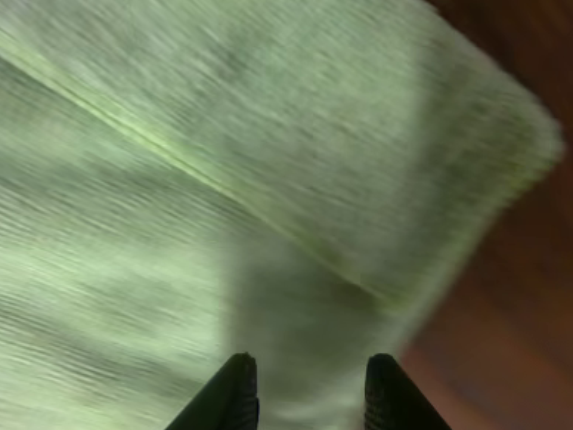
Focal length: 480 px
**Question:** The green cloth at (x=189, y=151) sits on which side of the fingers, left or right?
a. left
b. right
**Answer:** a

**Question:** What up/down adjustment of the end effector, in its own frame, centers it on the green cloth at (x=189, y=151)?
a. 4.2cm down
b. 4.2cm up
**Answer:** b

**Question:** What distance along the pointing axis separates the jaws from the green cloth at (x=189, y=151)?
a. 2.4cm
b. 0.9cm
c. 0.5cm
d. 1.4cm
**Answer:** a

